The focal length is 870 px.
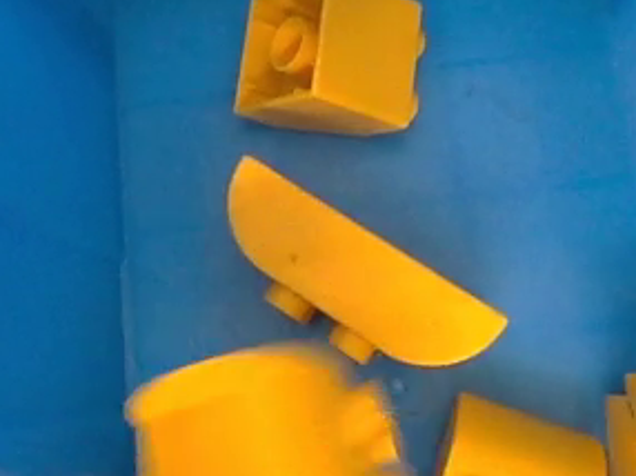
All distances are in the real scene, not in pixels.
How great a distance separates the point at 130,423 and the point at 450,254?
8.5 centimetres

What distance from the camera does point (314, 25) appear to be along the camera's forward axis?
198 millimetres

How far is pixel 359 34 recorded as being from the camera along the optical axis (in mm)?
193

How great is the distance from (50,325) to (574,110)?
132mm

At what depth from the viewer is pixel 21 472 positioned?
5.71 inches

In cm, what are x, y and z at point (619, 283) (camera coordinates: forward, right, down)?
(20.6, 6.9, 1.0)

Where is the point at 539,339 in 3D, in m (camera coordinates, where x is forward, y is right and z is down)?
(0.205, 0.050, 0.023)

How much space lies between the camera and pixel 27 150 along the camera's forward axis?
15.8cm

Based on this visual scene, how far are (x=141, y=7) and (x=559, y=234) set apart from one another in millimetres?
119

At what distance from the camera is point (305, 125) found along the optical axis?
21.1 centimetres

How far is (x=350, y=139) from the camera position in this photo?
0.703 ft

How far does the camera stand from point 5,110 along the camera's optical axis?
149mm

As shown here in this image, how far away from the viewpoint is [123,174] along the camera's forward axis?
0.708 ft

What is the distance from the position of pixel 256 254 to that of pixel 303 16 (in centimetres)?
5.8

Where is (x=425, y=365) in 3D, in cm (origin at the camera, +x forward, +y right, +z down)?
(20.5, 2.4, 2.9)

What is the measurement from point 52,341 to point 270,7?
0.309 feet

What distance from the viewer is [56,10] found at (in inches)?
7.11

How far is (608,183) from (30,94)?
0.438 ft
